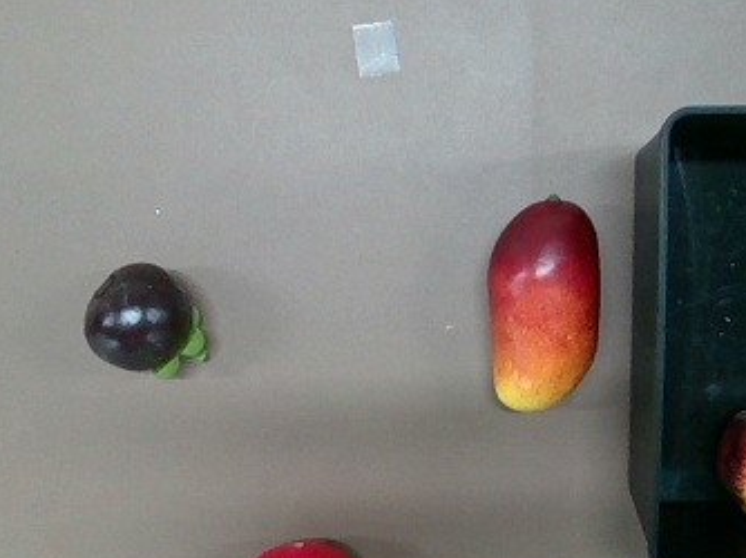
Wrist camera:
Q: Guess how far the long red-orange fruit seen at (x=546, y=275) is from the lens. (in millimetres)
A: 467
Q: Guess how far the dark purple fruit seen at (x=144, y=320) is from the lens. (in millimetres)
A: 483
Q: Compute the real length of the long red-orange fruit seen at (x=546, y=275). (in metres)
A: 0.117
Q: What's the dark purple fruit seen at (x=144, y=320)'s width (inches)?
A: 2.4
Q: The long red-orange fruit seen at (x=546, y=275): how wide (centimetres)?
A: 6.0
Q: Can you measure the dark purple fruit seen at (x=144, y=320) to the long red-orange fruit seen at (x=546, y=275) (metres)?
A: 0.224
